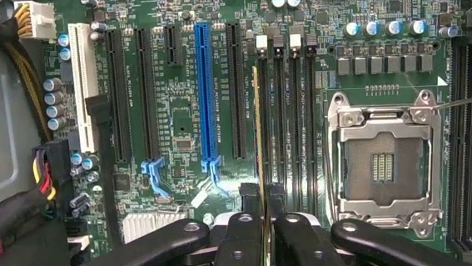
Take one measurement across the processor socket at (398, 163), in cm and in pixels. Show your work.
Actual size ≈ 7.2 cm
Edge pixels: (331, 164), (440, 163)
Apparent size = √((440 - 331)² + (164 - 163)²) = 109 px
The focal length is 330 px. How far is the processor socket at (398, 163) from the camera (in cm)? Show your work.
Distance from the camera = focal length × actual size / apparent size = 330 × 7.2 / 109 = 21.8 cm
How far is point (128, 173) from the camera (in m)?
0.23
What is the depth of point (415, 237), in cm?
22.6
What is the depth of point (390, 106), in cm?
21.6
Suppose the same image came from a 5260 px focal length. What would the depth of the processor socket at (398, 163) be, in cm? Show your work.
Distance from the camera = focal length × actual size / apparent size = 5260 × 7.2 / 109 = 347.4 cm
